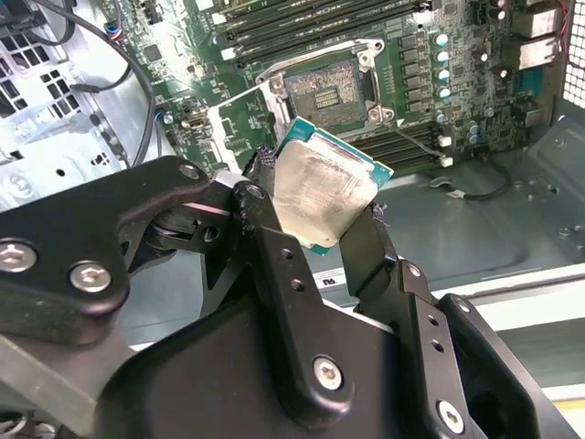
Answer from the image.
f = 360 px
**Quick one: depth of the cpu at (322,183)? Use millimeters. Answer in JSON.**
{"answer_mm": 143}

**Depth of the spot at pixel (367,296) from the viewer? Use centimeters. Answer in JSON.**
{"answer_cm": 12}

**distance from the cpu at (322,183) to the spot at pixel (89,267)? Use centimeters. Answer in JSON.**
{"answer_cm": 10}

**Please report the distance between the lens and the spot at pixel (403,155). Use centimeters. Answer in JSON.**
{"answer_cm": 32}

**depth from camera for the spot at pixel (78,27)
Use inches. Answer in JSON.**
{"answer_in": 11}

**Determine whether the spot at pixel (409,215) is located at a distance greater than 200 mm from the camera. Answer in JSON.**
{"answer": true}

